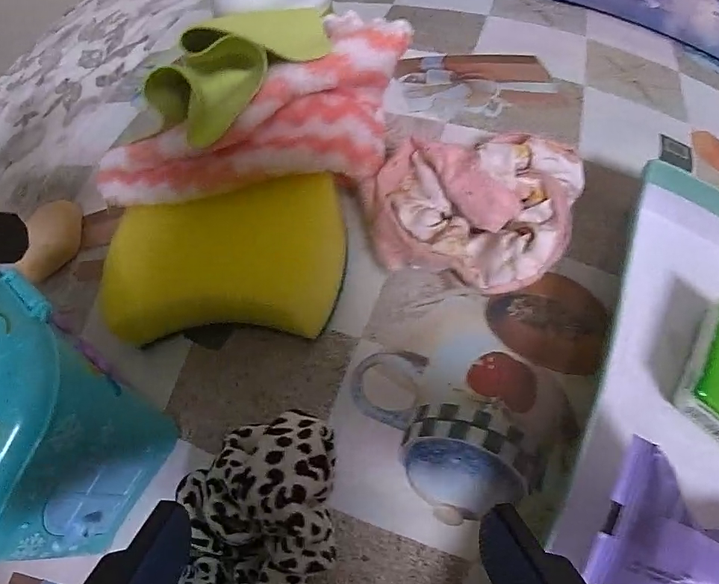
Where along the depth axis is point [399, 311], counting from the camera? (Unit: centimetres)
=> 17.6 centimetres
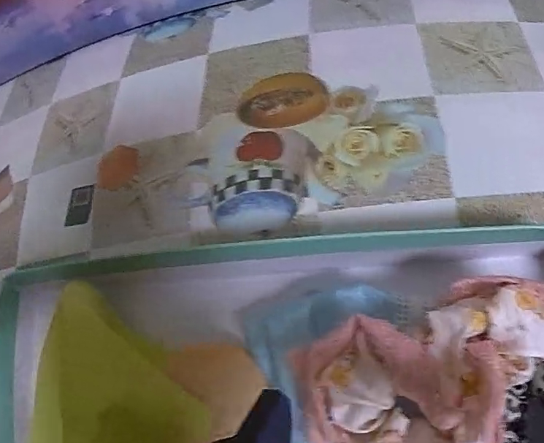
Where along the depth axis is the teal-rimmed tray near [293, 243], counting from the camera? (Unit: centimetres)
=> 18.6 centimetres
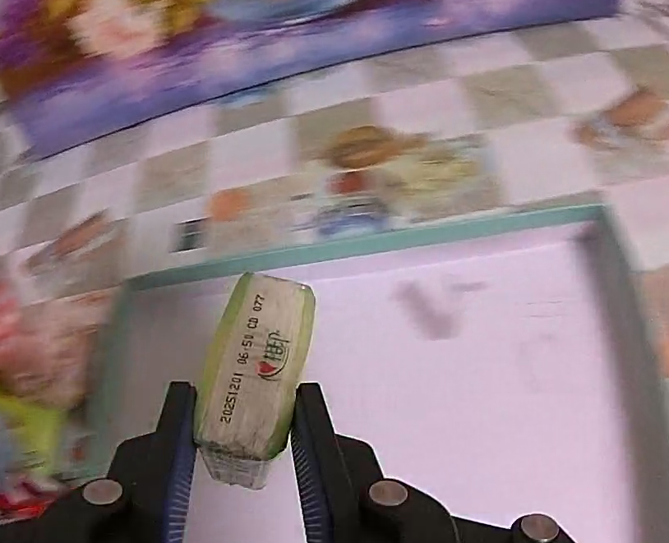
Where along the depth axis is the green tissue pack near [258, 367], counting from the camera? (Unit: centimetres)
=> 11.4 centimetres
